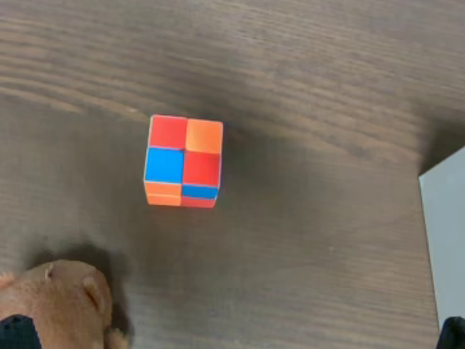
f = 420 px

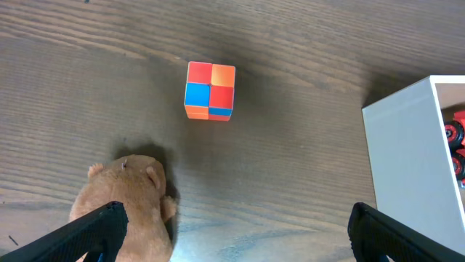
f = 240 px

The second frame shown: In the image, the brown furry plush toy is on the left.
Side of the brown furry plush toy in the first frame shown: left.
